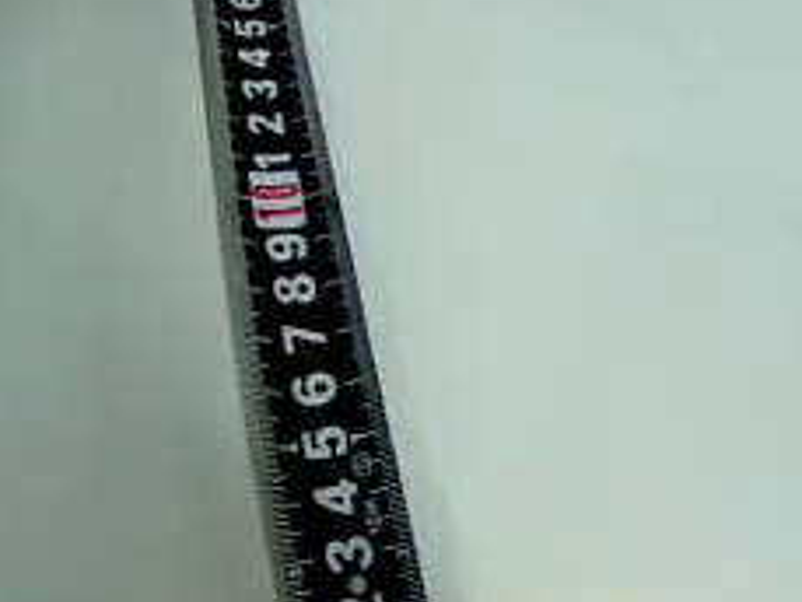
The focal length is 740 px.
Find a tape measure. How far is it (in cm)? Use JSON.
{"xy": [341, 544], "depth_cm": 12.1}
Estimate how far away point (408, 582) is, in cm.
11.9
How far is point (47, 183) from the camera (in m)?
0.163
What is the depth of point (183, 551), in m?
0.135
